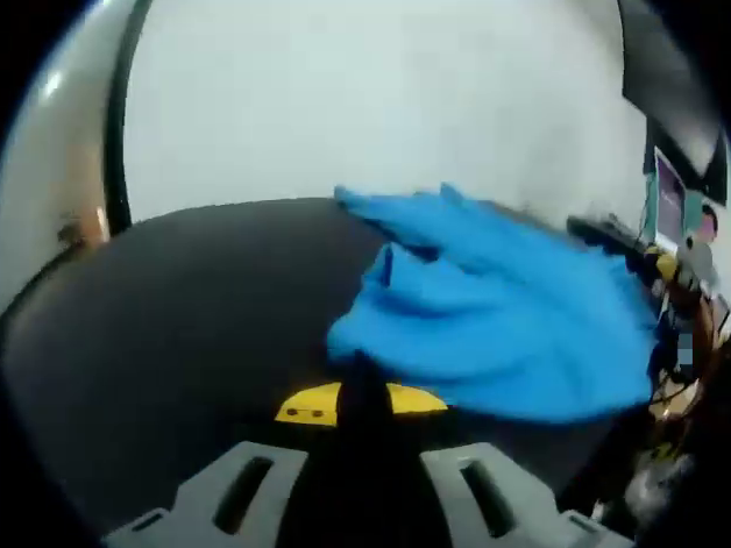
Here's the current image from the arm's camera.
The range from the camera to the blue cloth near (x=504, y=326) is 15.5 cm.
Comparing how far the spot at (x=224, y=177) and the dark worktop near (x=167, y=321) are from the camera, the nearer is the dark worktop near (x=167, y=321).
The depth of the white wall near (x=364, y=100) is 53.8 cm.
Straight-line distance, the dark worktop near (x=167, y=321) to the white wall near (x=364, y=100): 65.3 cm.
